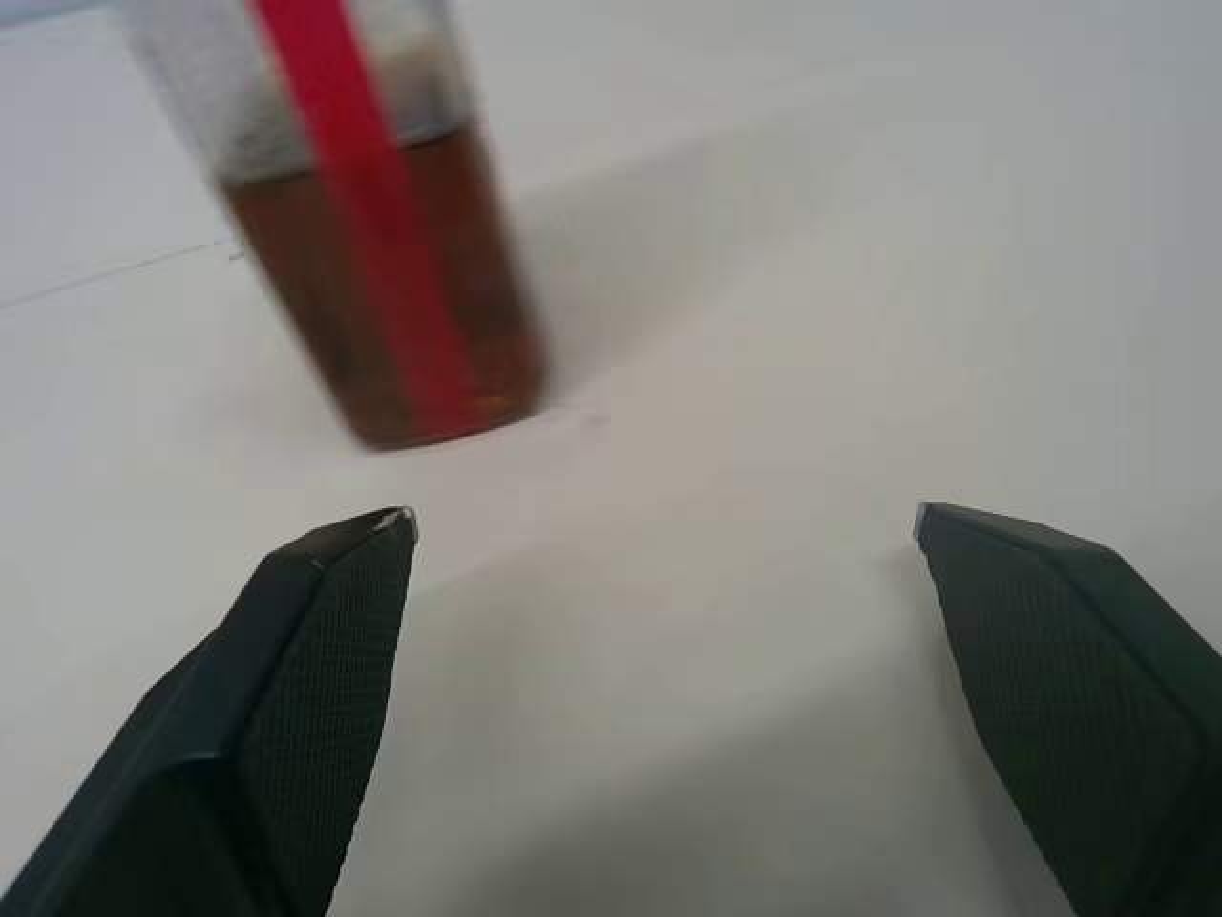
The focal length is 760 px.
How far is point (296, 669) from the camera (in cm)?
6.5
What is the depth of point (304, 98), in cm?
11.3
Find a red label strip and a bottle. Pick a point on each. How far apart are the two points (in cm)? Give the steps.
Red label strip: pixel (363, 167), depth ≈ 12.0 cm
Bottle: pixel (325, 109), depth ≈ 11.4 cm
Gap across the image ≈ 0.8 cm
Depth gap = 12.0 - 11.4 = 0.6 cm
Distance = sqrt(gap across the image^2 + depth gap^2) = sqrt(0.8^2 + 0.6^2) = 1.0 cm
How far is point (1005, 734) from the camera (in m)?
0.079
